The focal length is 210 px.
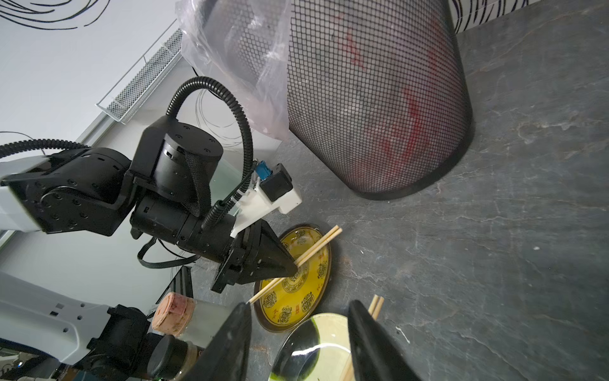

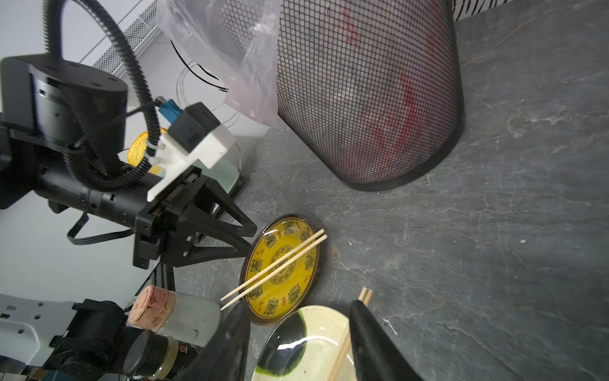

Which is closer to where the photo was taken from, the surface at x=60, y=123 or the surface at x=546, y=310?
The surface at x=546, y=310.
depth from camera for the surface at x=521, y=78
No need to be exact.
0.24 m.
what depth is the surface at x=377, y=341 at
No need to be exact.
0.07 m.
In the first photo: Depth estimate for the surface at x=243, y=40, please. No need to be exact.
0.16 m.
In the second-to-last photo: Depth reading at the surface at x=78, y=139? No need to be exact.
0.51 m.
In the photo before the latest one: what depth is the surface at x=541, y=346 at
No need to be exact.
0.14 m.
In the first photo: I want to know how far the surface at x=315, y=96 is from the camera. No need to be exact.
0.19 m.
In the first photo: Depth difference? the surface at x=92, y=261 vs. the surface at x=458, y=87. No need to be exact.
0.37 m.
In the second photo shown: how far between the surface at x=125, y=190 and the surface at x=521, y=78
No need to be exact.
0.43 m.
